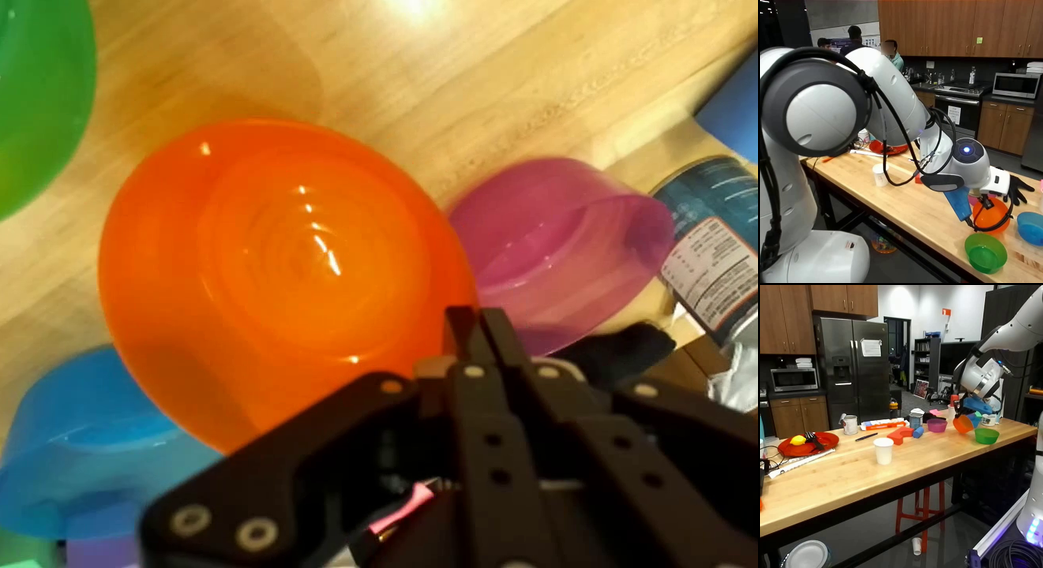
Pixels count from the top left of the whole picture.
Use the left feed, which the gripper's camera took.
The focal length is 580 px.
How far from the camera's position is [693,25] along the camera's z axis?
24.5 cm

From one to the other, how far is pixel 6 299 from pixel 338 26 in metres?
0.164

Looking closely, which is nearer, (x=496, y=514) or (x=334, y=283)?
(x=496, y=514)

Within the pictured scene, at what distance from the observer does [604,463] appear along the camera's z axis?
9.1cm

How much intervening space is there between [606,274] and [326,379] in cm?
18.0

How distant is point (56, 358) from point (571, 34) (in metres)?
0.258

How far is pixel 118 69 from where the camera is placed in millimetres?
176

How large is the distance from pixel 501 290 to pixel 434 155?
0.372ft

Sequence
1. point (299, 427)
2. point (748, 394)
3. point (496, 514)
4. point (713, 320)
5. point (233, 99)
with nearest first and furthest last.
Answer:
point (496, 514) → point (299, 427) → point (233, 99) → point (713, 320) → point (748, 394)

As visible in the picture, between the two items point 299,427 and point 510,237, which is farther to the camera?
point 510,237

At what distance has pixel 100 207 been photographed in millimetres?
209

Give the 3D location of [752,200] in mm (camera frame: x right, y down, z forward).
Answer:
(192, -43, 298)

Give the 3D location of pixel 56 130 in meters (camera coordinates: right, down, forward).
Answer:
(-0.097, -0.046, 0.174)

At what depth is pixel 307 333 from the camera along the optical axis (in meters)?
0.215

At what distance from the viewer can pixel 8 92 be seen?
0.168 meters

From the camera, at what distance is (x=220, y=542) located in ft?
0.263

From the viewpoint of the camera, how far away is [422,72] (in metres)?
0.215
